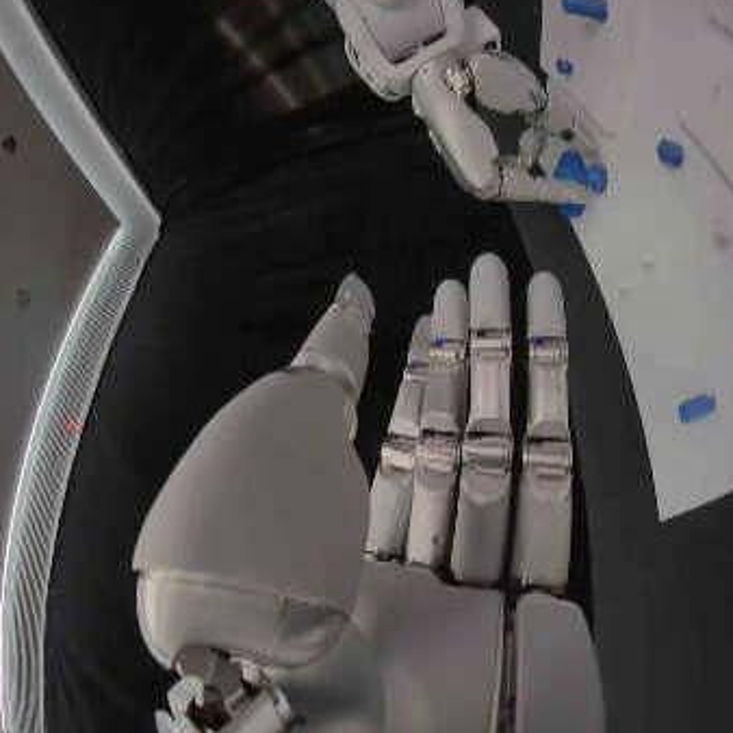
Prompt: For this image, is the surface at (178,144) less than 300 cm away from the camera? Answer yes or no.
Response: yes

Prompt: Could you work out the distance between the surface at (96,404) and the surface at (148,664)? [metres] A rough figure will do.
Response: 1.04 m or so.

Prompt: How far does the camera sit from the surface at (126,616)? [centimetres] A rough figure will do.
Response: Around 62 cm.

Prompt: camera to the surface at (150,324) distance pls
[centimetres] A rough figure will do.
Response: The surface at (150,324) sits about 116 cm away.

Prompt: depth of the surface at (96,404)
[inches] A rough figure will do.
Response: It's 41 in away.

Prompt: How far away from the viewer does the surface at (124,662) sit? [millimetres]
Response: 542 mm from the camera.

